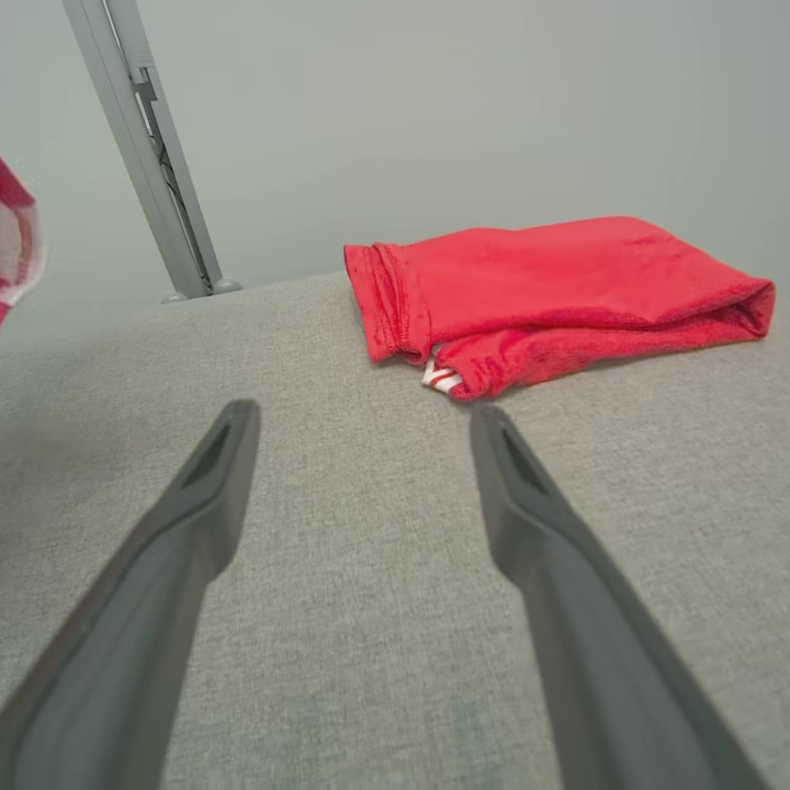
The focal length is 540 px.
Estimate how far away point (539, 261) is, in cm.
32.5
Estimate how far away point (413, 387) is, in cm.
27.5
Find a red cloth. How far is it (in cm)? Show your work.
Location: (508, 305)
Edge pixels: (364, 328), (746, 276)
Size in the image = sqrt((746 - 364)**2 + (328 - 276)**2) = 386 px
Real size ~ 20.8 cm
Depth = focal length * real size / size in the image = 540 * 20.8 / 386 = 29.1 cm
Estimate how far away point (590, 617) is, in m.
0.068
